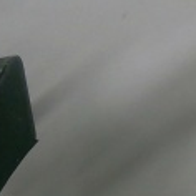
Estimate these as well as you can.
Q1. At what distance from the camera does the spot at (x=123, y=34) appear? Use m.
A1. 0.117 metres.

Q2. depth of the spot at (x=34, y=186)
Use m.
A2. 0.130 metres.

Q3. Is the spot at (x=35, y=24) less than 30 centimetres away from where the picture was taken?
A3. Yes.

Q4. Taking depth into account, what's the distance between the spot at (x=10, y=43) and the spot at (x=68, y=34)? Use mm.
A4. 17 millimetres.

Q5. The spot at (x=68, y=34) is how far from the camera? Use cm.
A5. 11.7 centimetres.

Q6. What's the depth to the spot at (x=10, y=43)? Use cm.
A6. 11.8 centimetres.

